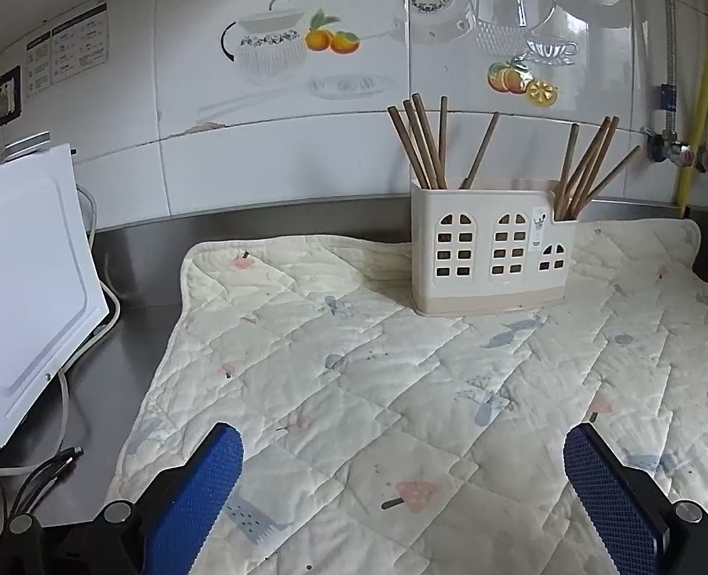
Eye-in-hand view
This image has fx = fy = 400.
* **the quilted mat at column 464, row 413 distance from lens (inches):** 11.6
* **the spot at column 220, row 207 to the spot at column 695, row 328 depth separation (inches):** 6.1
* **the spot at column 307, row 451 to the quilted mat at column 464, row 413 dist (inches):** 4.9
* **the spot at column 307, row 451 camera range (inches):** 10.7
